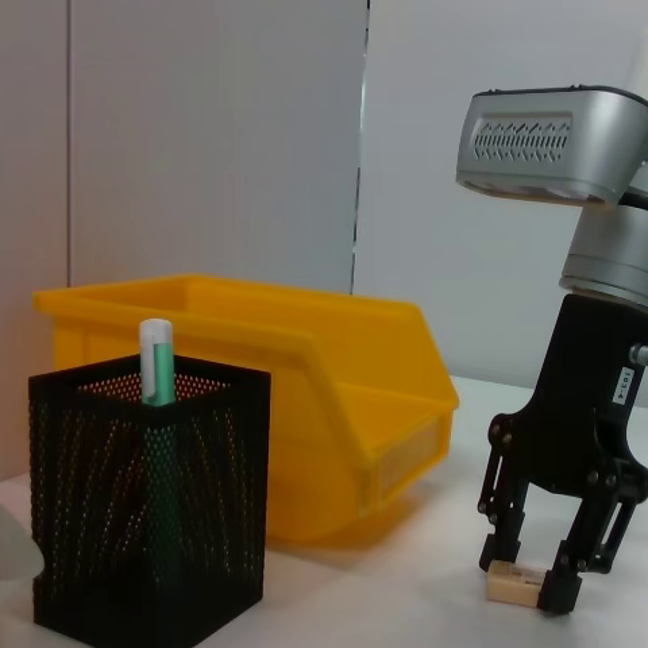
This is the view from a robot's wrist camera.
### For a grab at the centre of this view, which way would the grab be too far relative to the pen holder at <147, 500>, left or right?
right

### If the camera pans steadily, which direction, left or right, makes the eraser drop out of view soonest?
left

